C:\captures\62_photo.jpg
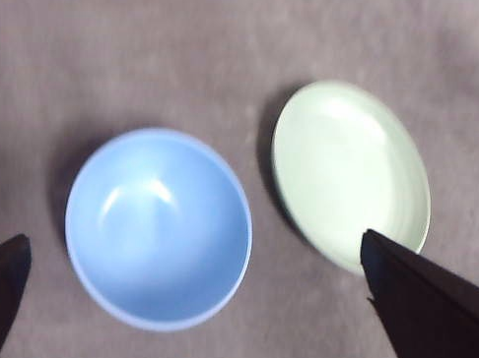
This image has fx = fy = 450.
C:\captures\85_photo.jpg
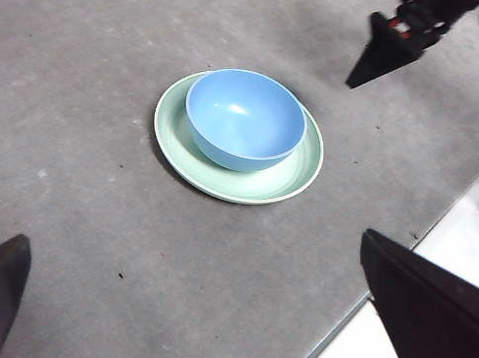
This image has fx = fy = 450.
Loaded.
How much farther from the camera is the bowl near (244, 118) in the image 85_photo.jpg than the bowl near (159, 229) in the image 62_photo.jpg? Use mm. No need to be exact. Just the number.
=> 182
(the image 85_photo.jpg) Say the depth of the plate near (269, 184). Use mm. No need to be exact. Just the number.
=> 496
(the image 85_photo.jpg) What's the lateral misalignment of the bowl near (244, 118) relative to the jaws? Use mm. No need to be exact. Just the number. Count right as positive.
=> 57
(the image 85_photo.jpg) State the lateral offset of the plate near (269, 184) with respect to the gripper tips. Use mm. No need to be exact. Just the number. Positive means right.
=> 79
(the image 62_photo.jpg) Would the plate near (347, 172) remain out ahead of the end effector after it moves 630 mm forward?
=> Nope.
